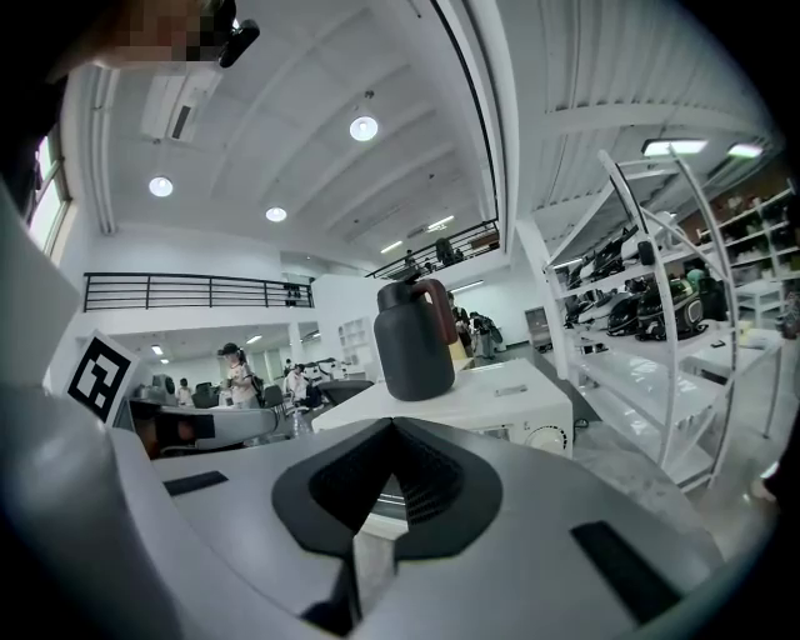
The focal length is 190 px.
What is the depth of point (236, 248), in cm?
376.1
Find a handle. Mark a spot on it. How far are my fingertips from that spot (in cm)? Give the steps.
Where the fingertips would meet: at (383, 410), depth: about 10.7 cm
Handle: at (431, 288), depth: about 28.6 cm
Forward = object depth - fingertip depth = 28.6 - 10.7 = 17.9 cm
Right of the fingertips: about 6.4 cm
Down from the fingertips: about -10.7 cm
Total distance = sqrt(forward^2 + right^2 + down^2) = sqrt(17.9^2 + 6.4^2 + (-10.7)^2) = 21.8 cm
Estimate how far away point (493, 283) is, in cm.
509.0
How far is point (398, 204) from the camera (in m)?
5.768
